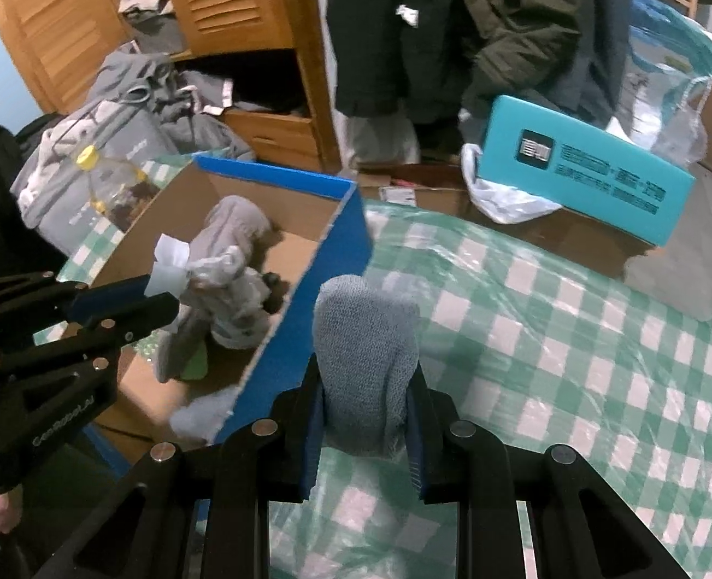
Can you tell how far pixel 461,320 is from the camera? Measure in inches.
About 12 inches.
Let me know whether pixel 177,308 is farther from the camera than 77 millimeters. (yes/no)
Yes.
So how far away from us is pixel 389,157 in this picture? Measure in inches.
About 31 inches.
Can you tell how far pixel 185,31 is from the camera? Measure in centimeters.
About 62 centimeters.
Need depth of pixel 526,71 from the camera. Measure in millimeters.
About 333 millimeters.
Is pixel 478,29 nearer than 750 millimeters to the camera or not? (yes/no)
Yes.
